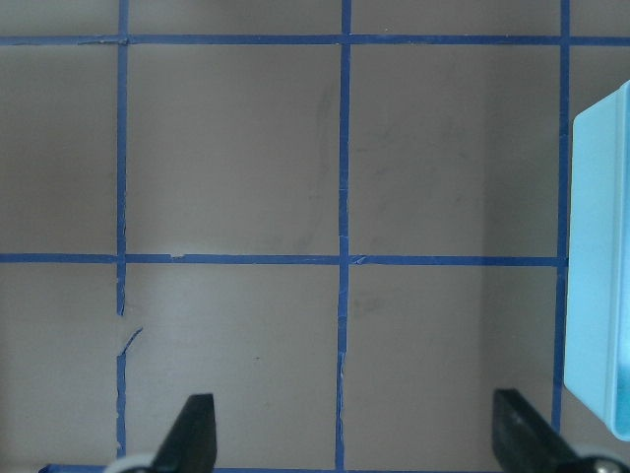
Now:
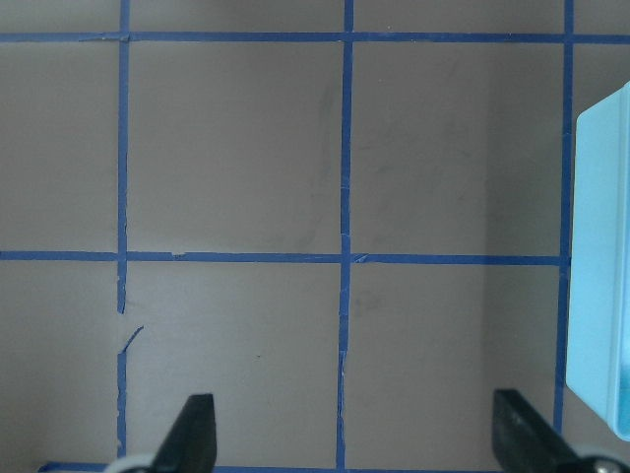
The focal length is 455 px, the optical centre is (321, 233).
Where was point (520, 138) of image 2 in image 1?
[517, 139]
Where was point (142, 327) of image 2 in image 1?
[141, 329]
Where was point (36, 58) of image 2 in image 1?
[35, 61]
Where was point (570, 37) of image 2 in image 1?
[566, 40]
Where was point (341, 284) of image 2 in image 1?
[339, 285]
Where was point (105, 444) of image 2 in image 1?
[105, 446]
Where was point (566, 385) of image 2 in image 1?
[564, 386]
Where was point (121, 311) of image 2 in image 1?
[120, 313]
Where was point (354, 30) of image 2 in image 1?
[352, 32]
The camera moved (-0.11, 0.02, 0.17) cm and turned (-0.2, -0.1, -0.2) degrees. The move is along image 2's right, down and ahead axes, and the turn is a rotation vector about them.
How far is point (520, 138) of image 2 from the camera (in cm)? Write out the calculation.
In image 1: (517, 139)
Lens distortion: small
Without the rotation = (517, 139) rotated by (0.2, 0.1, 0.2) degrees = (518, 138)
Shift in x = 518 - 520 = -2 px, too small to triangulate
Depth by eye ≈ 49.3 cm
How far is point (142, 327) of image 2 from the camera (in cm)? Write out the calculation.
In image 1: (141, 329)
Lens distortion: small
Without the rotation = (141, 329) rotated by (0.2, 0.1, 0.2) degrees = (142, 327)
Shift in x = 142 - 142 = 0 px, too small to triangulate
Depth by eye ≈ 50.4 cm
